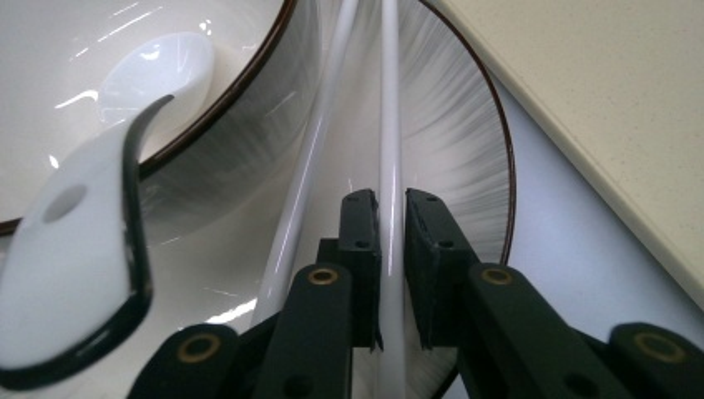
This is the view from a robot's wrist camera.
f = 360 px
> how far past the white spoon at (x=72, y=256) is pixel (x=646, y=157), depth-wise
around 7.9 centimeters
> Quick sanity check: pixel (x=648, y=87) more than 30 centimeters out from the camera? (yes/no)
no
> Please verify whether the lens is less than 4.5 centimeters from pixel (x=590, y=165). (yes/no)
no
